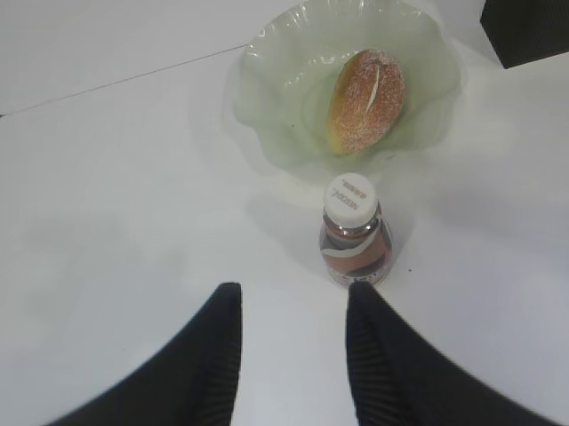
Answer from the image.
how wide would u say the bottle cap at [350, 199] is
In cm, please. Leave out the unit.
3.1
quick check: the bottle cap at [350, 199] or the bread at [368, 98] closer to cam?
bottle cap
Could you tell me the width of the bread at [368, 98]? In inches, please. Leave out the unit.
2.6
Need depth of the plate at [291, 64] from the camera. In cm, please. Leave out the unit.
48.5
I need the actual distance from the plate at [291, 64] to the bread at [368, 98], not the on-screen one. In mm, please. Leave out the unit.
122
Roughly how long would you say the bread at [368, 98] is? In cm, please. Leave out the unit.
9.9
